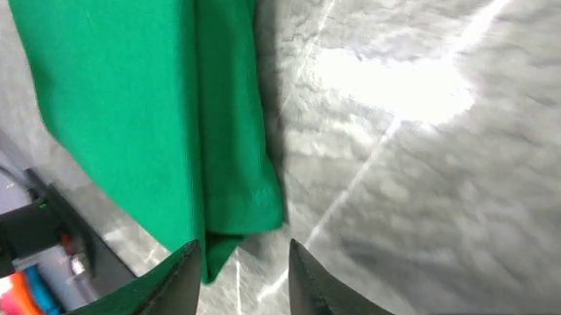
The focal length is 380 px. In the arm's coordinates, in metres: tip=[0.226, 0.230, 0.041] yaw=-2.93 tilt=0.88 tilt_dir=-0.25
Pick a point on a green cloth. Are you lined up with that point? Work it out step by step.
Green cloth: at (142, 56)
Going straight down, the gripper lands at: (297, 222)
Gap right in the picture: about -0.062 m
Gap up in the picture: about 0.065 m
Picture right, in the arm's axes = (cos(yaw), sin(yaw)) = (cos(-2.93), sin(-2.93)) = (-0.978, -0.210)
Picture up, in the arm's axes = (-sin(yaw), cos(yaw)) = (0.210, -0.978)
Move = gap right * picture right + gap up * picture up = -0.062 * (-0.978, -0.210) + 0.065 * (0.210, -0.978) = (0.074, -0.051) m
New position = tip + move = (0.226, 0.230) + (0.074, -0.051) = (0.300, 0.179) m
Distance to move = sqrt(0.074^2 + (-0.051)^2) = 0.090 m
Lined up (within 0.02 m)? 0.090 >= 0.02, so no
